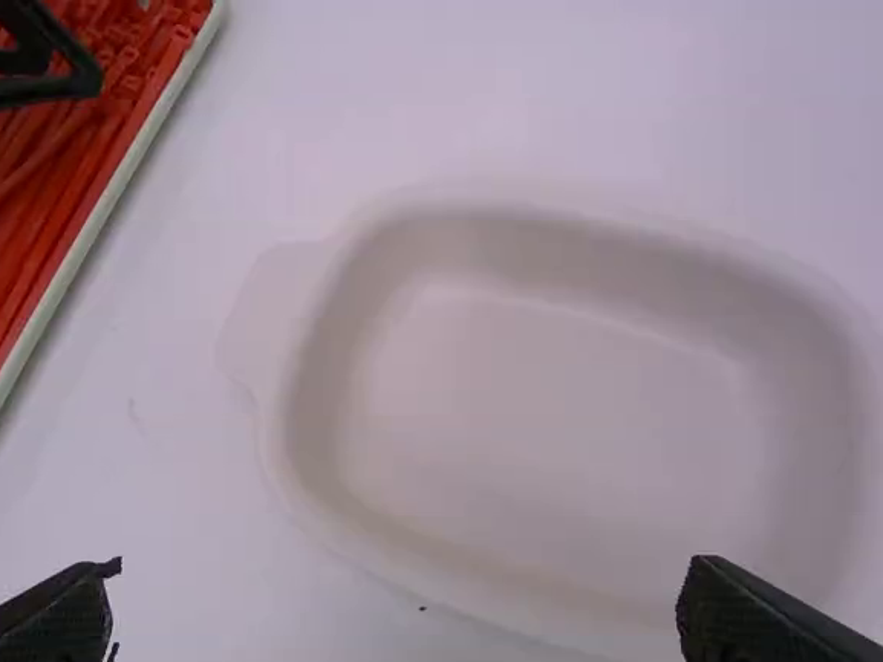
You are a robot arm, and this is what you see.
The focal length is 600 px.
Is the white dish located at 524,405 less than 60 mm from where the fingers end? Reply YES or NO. NO.
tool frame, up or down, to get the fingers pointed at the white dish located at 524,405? Down.
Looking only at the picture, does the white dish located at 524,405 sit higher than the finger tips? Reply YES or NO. YES.
